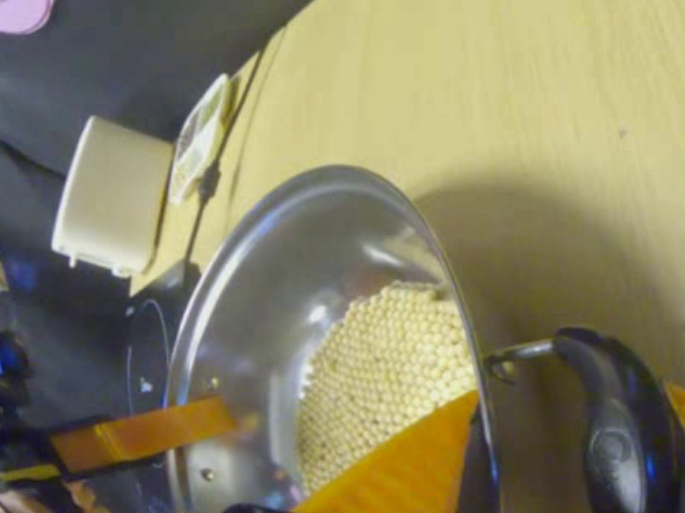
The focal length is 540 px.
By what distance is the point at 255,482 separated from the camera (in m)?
0.308

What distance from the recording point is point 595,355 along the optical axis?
0.113m

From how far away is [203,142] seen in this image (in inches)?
25.88

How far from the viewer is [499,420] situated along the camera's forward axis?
0.405 feet

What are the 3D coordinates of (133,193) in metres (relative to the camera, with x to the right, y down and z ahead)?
(-0.343, -0.093, 0.787)

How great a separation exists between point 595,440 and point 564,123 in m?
0.172

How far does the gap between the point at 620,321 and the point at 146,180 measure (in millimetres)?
775

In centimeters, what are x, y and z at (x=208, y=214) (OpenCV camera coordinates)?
(-16.2, -4.8, 61.2)

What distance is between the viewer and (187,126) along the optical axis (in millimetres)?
765

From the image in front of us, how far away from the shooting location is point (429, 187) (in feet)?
0.950

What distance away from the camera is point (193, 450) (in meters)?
0.313

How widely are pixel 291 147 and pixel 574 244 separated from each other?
31.6 cm

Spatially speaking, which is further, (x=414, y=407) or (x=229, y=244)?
(x=229, y=244)

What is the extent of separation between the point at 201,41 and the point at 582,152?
57.6cm

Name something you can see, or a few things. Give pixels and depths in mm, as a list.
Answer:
- pot [273,301]: 301 mm

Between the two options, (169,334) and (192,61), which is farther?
(192,61)

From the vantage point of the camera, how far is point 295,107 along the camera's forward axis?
1.590 ft

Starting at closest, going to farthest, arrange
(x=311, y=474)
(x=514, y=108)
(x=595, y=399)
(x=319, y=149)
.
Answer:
1. (x=595, y=399)
2. (x=514, y=108)
3. (x=311, y=474)
4. (x=319, y=149)
